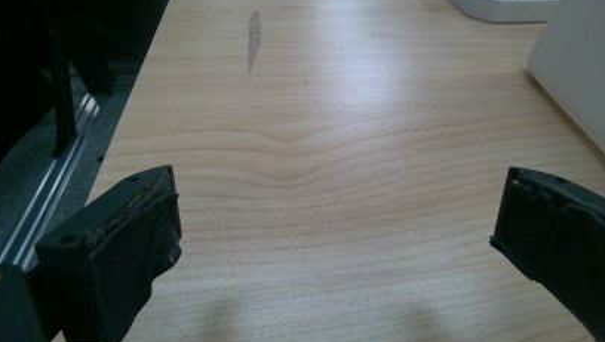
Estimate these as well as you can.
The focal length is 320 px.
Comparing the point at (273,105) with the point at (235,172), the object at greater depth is the point at (273,105).
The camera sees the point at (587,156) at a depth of 16 cm.
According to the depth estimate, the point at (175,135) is 16 cm from the camera.
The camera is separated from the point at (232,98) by 18 cm.
